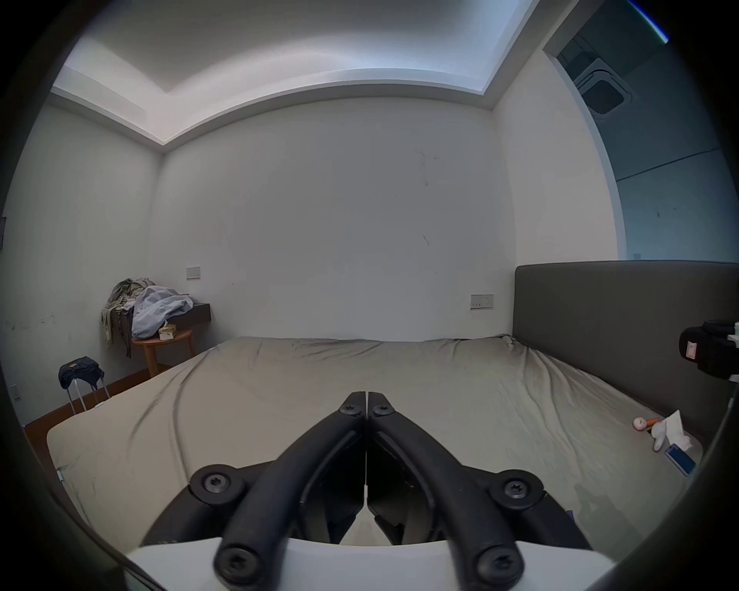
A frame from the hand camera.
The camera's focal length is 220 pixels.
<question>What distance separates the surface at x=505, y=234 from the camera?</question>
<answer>The depth is 1314 mm.</answer>
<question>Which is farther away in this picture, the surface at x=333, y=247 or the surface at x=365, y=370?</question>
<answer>I think the surface at x=333, y=247.</answer>
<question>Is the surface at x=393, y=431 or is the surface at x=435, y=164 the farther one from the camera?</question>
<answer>Farther: the surface at x=435, y=164</answer>
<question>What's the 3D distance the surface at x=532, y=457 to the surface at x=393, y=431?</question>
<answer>Looks like 577 mm.</answer>
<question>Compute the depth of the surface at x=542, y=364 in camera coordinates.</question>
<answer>826 mm from the camera.</answer>
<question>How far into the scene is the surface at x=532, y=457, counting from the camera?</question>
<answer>About 336 mm from the camera.</answer>
